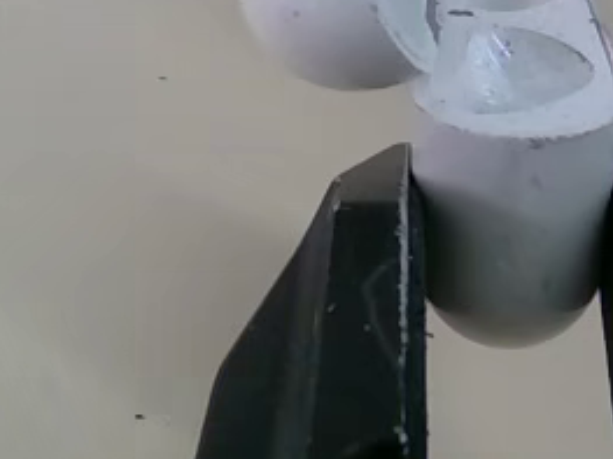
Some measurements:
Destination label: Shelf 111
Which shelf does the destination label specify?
Shelf 111
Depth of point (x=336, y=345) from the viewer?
Point (x=336, y=345) has a depth from the camera of 0.067 m.
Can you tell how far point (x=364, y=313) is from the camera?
Point (x=364, y=313) lies at roughly 0.068 m from the camera.
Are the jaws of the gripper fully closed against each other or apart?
They are apart.
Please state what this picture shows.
The picture shows a close view of a white, rounded object between the dark fingers of a gripper, above a plain beige surface.
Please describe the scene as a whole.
A smooth white object with a rounded end and a glossy recess lies between two dark gripper fingers, of which the right one is barely in view. Another rounded white form is partly visible at the top of the picture. The background is a plain beige surface with a few small dark specks.
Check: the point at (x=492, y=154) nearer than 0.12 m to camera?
yes
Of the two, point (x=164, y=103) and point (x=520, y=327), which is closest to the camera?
Out of point (x=164, y=103) and point (x=520, y=327), closest to the camera is point (x=520, y=327).
